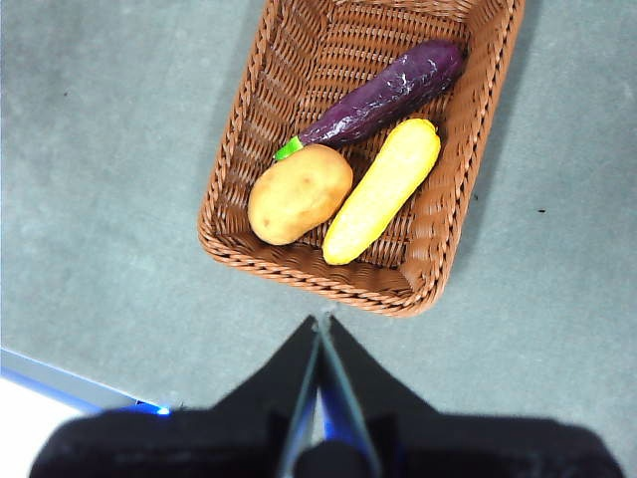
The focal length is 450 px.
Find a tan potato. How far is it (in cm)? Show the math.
Pixel: (299, 192)
Opposite edges: (250, 224), (347, 162)
Span in pixels = sqrt((347 - 250)**2 + (224 - 162)**2) = 115 px
True span ~ 9.1 cm
Distance = focal length * true span / span in pixels = 450 * 9.1 / 115 = 35.6 cm
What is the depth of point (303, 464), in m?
0.066
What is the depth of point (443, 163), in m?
0.359
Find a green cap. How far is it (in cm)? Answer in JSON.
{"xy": [289, 148], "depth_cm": 37.7}
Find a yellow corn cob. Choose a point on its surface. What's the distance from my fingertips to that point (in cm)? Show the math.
Where the fingertips would meet: at (326, 324), depth ~ 13.4 cm
Yellow corn cob: at (382, 188), depth ~ 34.6 cm
Ahead = object depth - fingertip depth = 34.6 - 13.4 = 21.2 cm
Right of the fingertips ~ 4.4 cm
Down from the fingertips ~ -6.4 cm
Total distance = sqrt(ahead**2 + right**2 + down**2) = sqrt(21.2**2 + 4.4**2 + (-6.4)**2) = 22.6 cm
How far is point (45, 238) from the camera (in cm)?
44.0
